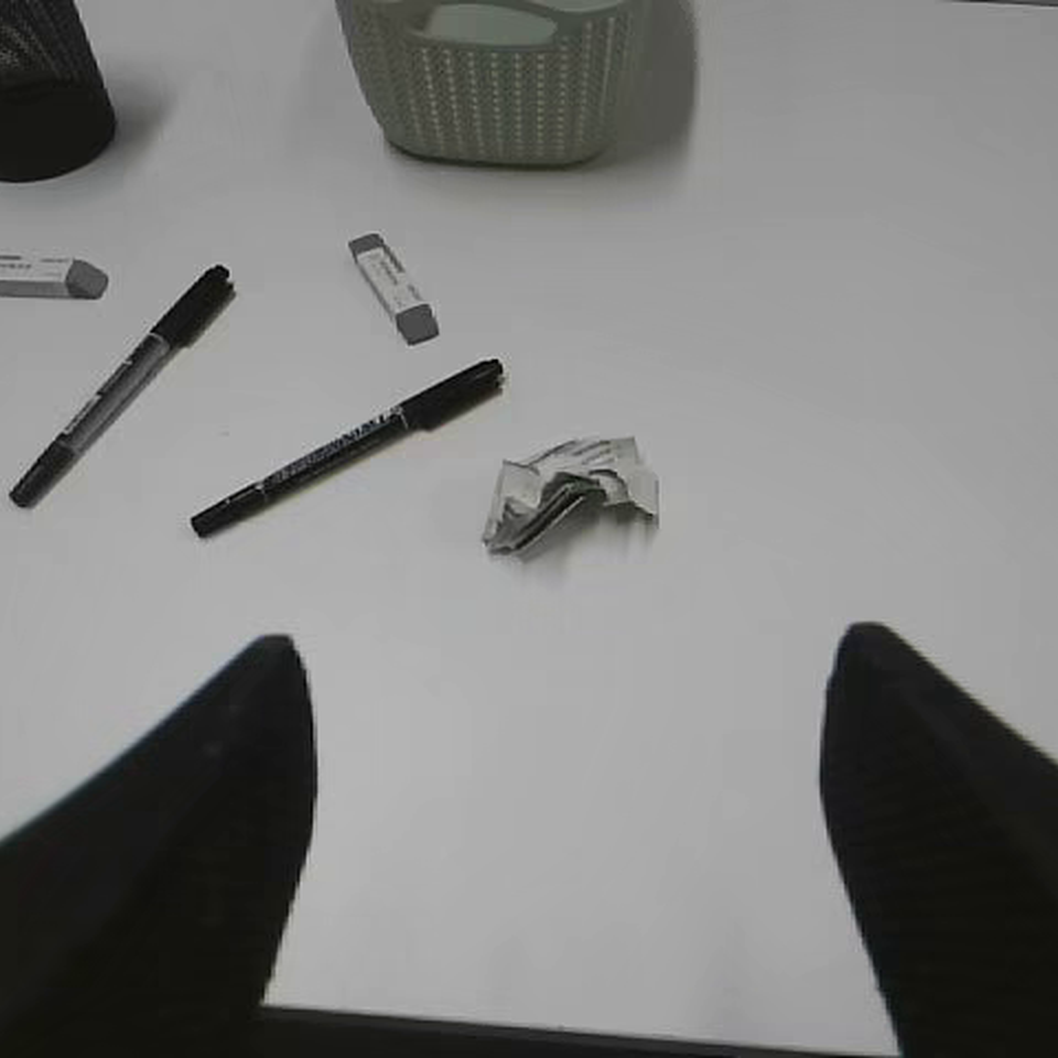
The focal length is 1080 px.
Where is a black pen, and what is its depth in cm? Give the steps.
Pixel: (457, 395)
Edges: (192, 527), (502, 373)
Apparent span = sqrt((502 - 192)**2 + (527 - 373)**2) = 346 px
Physical span ~ 13.7 cm
Distance = focal length * physical span / apparent span = 1080 * 13.7 / 346 = 42.8 cm
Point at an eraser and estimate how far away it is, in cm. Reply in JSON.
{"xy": [384, 270], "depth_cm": 48.7}
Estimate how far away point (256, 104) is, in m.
0.58
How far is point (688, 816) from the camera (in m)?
0.35
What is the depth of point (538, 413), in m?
0.45
